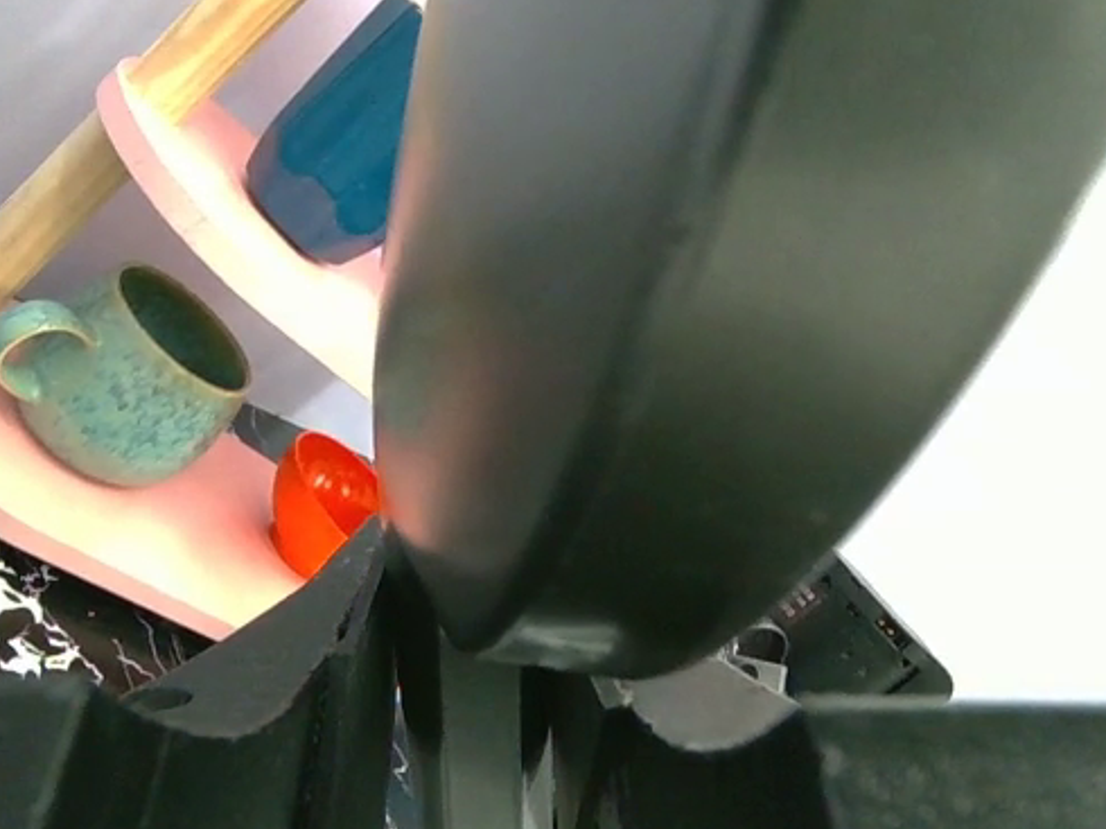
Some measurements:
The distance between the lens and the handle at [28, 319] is 383 mm.
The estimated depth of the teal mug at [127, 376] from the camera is 415 mm.
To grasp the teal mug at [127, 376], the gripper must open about 115 mm.
